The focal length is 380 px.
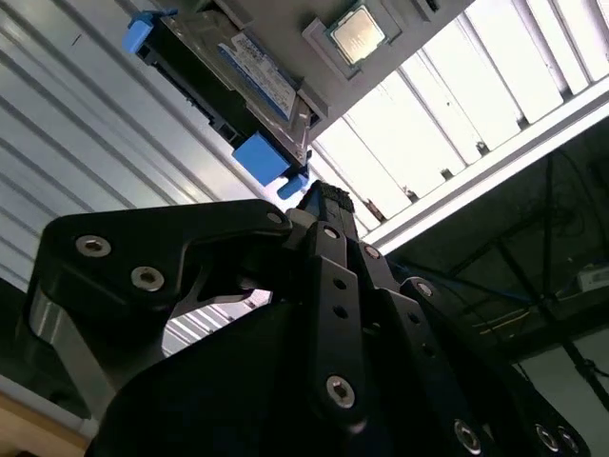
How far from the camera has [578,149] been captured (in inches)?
46.44

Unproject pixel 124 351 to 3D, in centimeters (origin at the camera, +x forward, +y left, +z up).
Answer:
(7.0, 3.3, -2.3)

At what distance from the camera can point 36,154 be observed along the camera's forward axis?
0.387 m

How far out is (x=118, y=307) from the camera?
0.067 meters

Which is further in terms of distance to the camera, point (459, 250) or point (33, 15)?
point (459, 250)

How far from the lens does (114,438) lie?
51 millimetres

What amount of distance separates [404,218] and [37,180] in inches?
15.66

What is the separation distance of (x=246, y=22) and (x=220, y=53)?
102 mm

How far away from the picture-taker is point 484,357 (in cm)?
9.5

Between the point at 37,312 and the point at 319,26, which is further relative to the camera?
the point at 319,26

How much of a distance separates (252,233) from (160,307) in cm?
3.7

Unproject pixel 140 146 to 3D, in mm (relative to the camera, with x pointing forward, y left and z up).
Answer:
(377, 163, 81)

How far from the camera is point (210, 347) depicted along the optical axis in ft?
0.227

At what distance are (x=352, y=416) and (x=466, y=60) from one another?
1.116 ft

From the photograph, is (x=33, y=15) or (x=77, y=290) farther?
(x=33, y=15)

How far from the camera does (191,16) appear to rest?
0.211m

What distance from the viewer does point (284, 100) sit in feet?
0.848

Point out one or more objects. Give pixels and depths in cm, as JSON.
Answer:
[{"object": "disk", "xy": [238, 66], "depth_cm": 22.2}]
